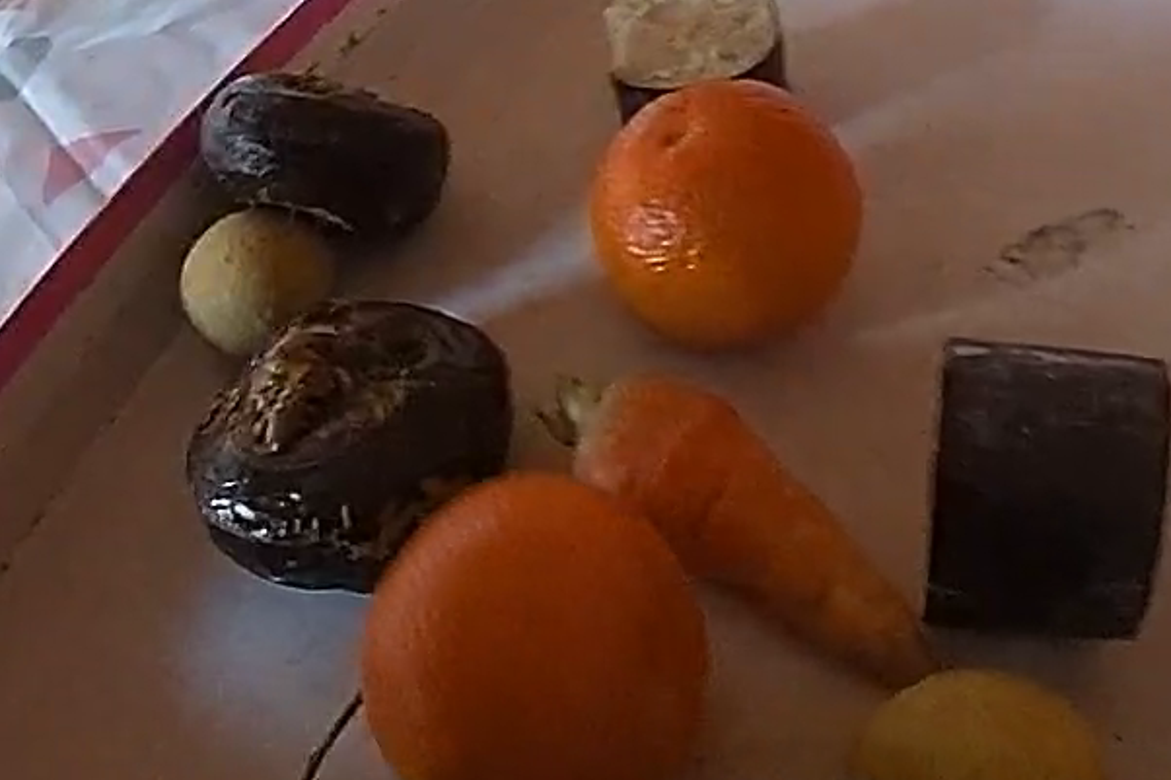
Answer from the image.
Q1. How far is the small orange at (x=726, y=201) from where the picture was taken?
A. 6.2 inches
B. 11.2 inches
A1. A. 6.2 inches

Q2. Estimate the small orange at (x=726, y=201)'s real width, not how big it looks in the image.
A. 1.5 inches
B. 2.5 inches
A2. A. 1.5 inches

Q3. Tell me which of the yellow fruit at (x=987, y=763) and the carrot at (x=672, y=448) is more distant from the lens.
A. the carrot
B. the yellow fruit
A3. A. the carrot

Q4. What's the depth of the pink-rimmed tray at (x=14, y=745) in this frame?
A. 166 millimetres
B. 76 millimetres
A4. A. 166 millimetres

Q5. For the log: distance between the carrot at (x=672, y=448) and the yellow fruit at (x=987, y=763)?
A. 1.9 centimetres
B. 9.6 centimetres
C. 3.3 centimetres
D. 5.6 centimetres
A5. D. 5.6 centimetres

